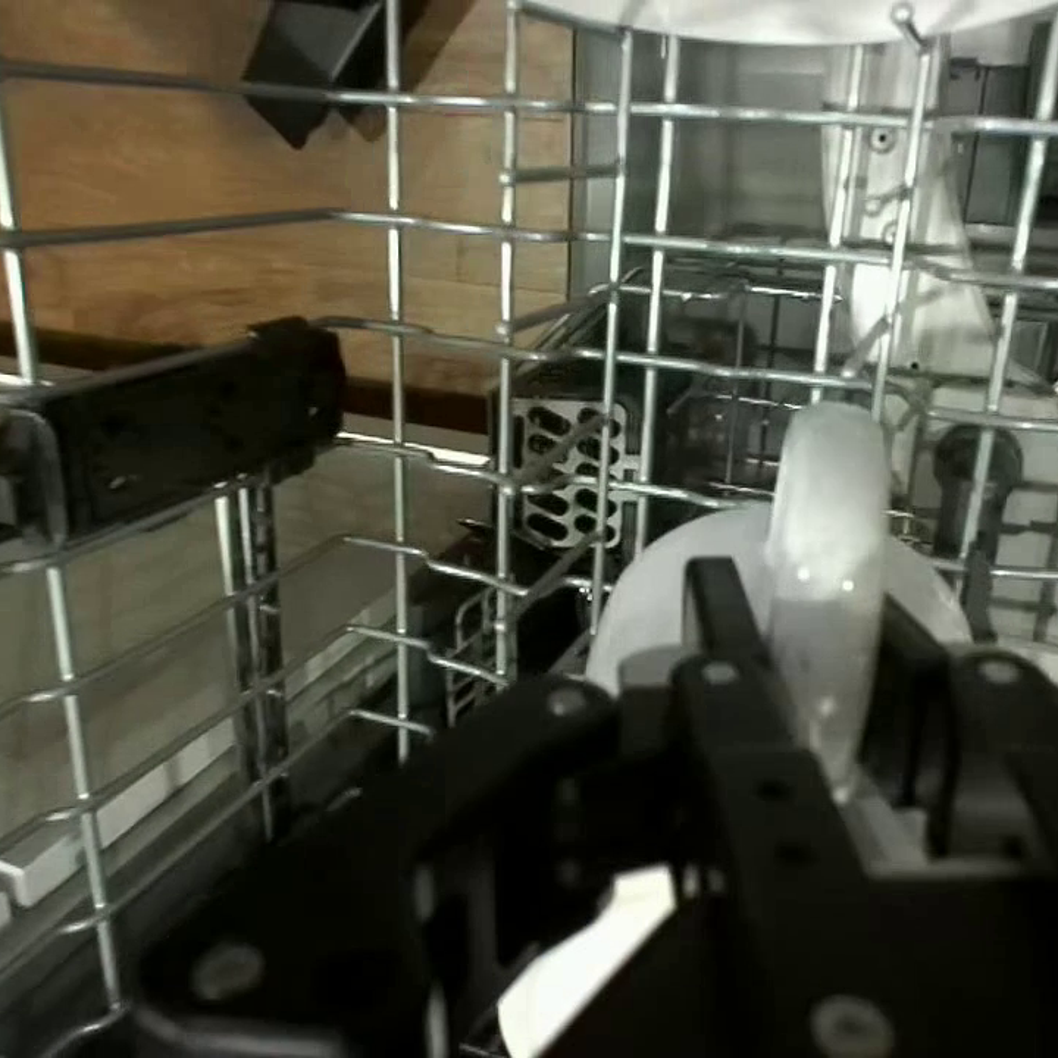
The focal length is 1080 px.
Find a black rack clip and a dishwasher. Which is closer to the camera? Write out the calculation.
Black rack clip: pixel (112, 445), depth ≈ 31.6 cm
Dishwasher: pixel (929, 229), depth ≈ 35.4 cm
Depths: 31.6 < 35.4
Answer: black rack clip
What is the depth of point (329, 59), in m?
0.913
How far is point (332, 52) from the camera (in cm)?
91.1
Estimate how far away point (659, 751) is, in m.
0.129
